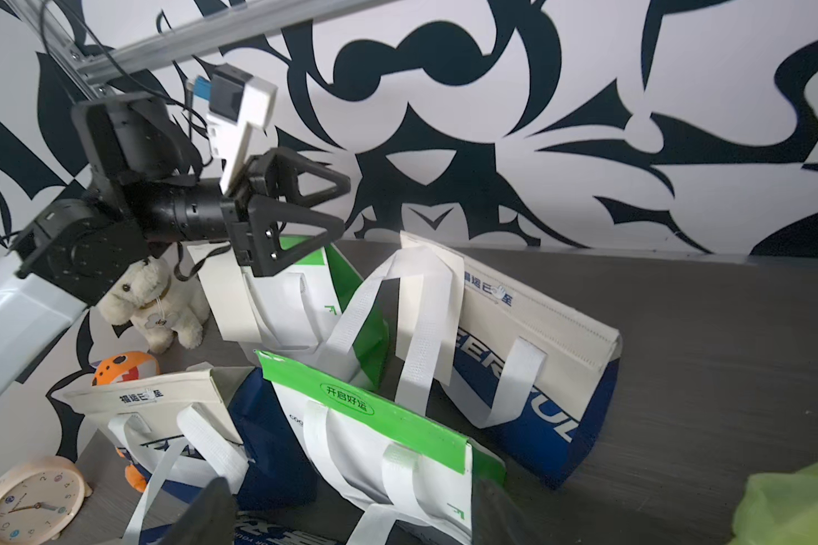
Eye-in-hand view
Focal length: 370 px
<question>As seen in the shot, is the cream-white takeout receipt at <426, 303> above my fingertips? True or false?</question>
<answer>true</answer>
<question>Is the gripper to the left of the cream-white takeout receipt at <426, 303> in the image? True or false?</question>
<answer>true</answer>
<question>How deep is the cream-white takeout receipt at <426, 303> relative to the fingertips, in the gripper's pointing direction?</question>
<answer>223 mm</answer>
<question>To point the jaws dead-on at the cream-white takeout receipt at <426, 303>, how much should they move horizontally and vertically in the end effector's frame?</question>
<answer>53 mm to the right / 74 mm down</answer>
